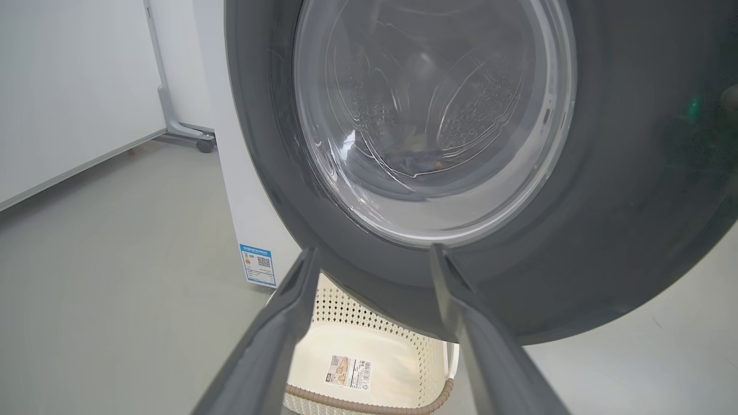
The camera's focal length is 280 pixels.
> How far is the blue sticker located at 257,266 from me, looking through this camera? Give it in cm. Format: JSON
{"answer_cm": 56.6}
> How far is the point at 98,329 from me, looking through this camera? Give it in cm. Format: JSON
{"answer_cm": 44.3}
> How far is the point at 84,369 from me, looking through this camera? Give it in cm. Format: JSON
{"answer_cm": 39.7}
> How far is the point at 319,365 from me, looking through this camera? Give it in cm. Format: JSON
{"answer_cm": 50.3}
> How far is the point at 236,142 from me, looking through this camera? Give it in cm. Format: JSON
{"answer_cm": 41.1}
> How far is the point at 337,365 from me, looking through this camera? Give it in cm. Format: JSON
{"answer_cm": 51.1}
